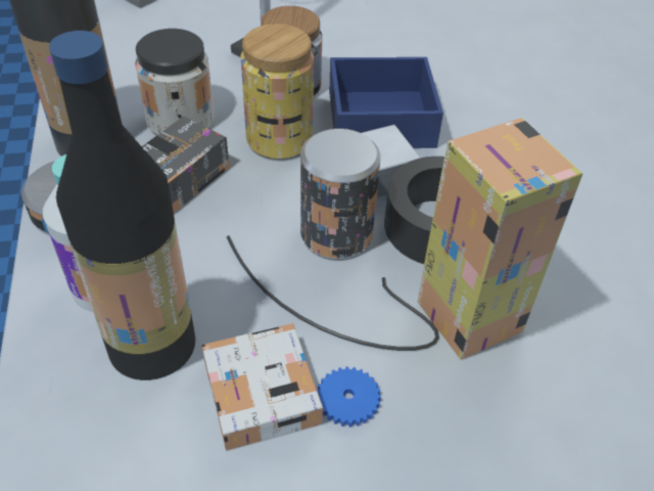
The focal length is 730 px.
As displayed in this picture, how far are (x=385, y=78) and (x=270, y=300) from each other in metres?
0.36

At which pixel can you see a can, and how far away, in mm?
(338,192), 656 mm

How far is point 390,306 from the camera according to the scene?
2.256 feet

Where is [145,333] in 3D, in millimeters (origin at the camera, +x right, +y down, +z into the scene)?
(-143, 70, 579)

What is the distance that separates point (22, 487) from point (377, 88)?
593 millimetres

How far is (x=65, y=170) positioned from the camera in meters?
0.49

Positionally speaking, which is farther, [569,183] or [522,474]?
[522,474]

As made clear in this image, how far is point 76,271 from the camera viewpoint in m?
0.63

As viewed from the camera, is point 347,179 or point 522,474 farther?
point 347,179

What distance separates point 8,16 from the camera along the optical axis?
2.44 metres

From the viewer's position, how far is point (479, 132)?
555 mm

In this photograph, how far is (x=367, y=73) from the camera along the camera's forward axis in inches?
35.14

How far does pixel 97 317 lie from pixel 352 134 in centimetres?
28.0

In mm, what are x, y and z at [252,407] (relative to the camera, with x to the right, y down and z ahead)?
(-58, 128, 580)

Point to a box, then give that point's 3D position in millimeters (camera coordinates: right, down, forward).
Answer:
(188, 158), at (-142, -90, 755)

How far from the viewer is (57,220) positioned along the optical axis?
23.55 inches

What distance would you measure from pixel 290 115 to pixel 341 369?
29.2 centimetres

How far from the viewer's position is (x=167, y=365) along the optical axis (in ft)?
2.03

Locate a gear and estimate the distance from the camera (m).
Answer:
[352,406], 0.606 m
